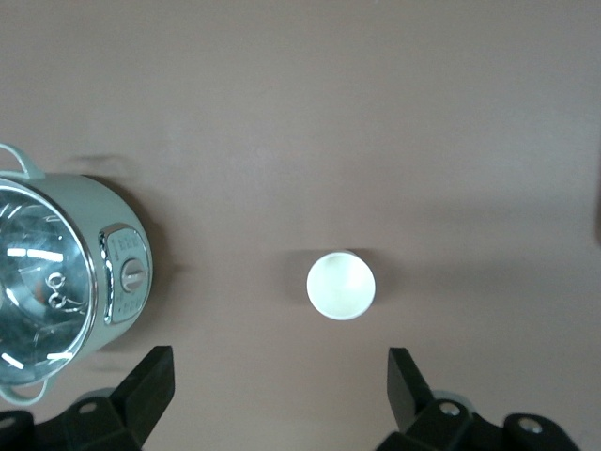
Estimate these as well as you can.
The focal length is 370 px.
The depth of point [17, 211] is 446 mm.
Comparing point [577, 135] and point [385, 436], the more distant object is point [385, 436].
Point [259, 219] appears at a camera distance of 498 mm.
